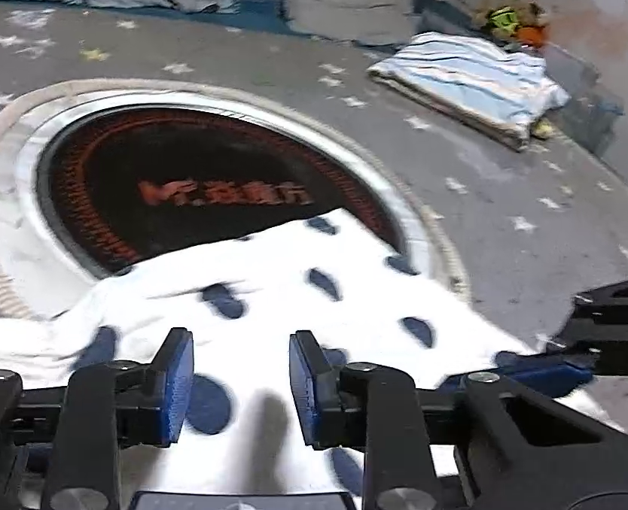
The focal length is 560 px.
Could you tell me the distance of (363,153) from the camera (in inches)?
17.93

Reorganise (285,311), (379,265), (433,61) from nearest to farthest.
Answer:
(285,311), (379,265), (433,61)

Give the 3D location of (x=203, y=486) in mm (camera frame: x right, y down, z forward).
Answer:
(-29, 65, 145)

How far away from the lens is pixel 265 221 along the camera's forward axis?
335 mm

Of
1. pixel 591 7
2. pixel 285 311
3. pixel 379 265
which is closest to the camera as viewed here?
pixel 285 311

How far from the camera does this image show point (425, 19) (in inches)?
89.36

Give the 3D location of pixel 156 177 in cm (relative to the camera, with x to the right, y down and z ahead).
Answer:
(-9.5, -4.7, 33.0)

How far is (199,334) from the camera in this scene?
0.627ft

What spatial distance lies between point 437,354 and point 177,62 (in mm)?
361

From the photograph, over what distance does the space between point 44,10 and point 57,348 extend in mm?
474

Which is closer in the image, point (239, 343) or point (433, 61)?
point (239, 343)

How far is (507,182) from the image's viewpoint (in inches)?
20.43

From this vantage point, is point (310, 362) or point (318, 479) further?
point (318, 479)

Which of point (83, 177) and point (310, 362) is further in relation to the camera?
point (83, 177)

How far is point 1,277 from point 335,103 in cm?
37.3

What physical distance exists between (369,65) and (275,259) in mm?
485

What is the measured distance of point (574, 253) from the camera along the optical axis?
44.8 centimetres

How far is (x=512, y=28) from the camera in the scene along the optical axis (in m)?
2.056

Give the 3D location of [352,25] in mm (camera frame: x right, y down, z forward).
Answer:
(164, -871, 2030)

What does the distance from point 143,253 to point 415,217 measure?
0.205 meters

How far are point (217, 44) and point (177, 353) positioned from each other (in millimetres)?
494

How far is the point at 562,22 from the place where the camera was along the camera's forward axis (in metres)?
1.965

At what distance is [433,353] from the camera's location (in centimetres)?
25.0
